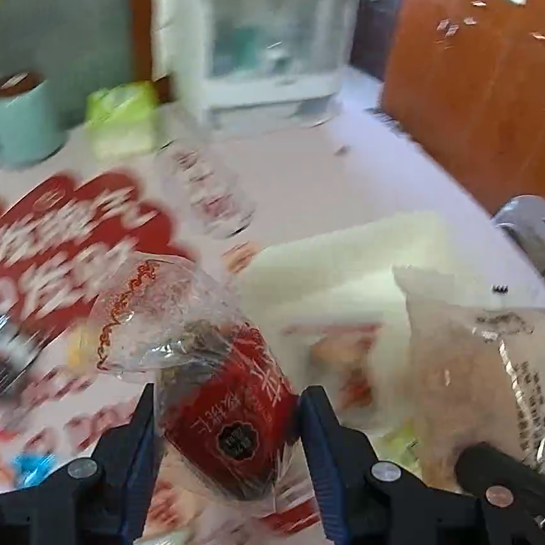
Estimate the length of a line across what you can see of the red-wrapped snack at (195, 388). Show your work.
True size ≈ 3.8 cm
Opposite edges: (157, 425), (258, 330)
Size in pixels = √((258 - 157)² + (425 - 330)²) = 139 px
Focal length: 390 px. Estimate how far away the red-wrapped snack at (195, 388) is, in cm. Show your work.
Distance = focal length × true size / size in pixels = 390 × 3.8 / 139 = 10.7 cm
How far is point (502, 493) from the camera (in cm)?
6.3
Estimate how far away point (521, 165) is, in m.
1.361
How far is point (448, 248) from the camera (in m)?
0.369
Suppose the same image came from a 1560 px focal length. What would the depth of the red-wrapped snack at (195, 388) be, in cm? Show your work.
Distance = focal length × true size / size in pixels = 1560 × 3.8 / 139 = 42.6 cm
